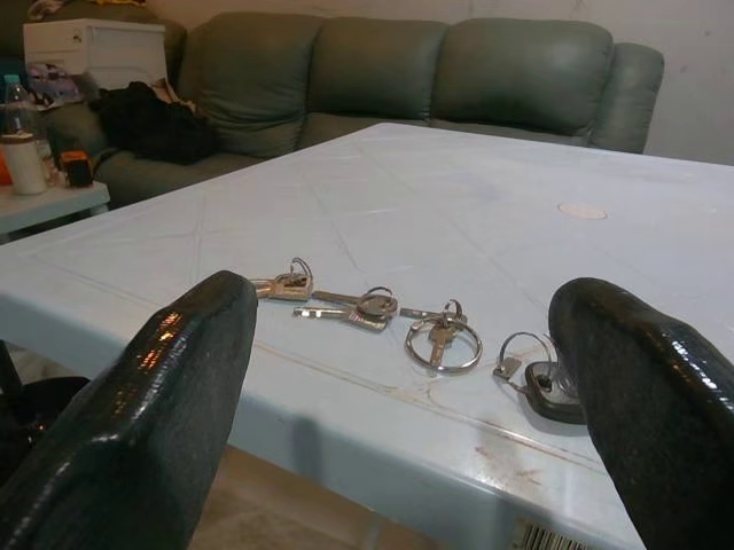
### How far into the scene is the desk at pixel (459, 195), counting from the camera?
Seen from the camera, the desk at pixel (459, 195) lies at a depth of 52.0 centimeters.

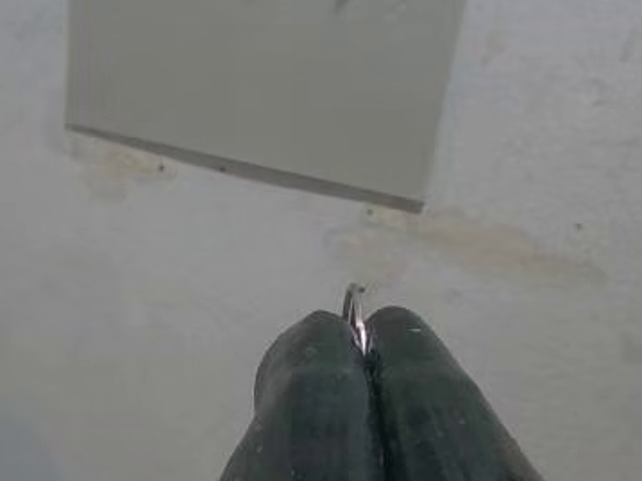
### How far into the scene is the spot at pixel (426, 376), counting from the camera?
Seen from the camera, the spot at pixel (426, 376) lies at a depth of 7.5 centimeters.

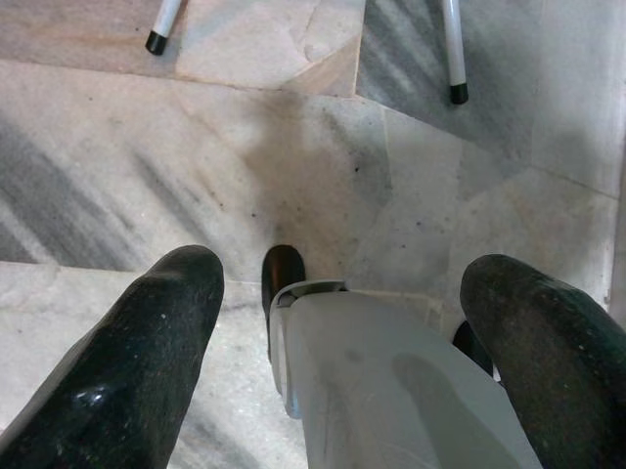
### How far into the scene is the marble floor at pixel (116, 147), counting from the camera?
Seen from the camera, the marble floor at pixel (116, 147) lies at a depth of 61.5 centimeters.

